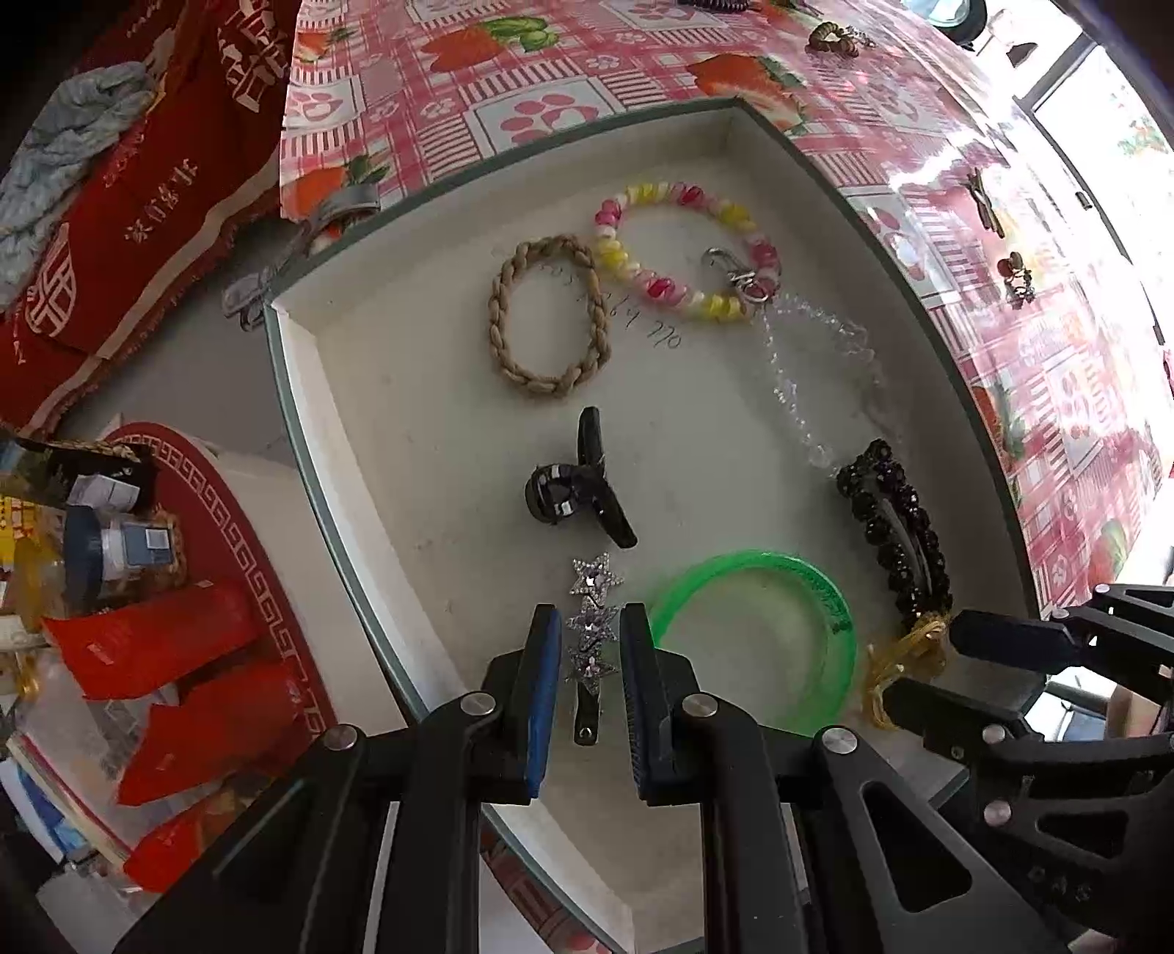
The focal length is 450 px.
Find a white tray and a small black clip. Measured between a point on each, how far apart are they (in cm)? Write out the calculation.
White tray: at (417, 448), depth ≈ 14.7 cm
Small black clip: at (560, 492), depth ≈ 12.5 cm
Gap across the image ≈ 5.3 cm
Depth gap = 14.7 - 12.5 = 2.2 cm
Distance = sqrt(gap across the image^2 + depth gap^2) = sqrt(5.3^2 + 2.2^2) = 5.7 cm
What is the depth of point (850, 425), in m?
0.144
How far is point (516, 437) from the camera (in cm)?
14.6
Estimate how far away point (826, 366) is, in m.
0.146
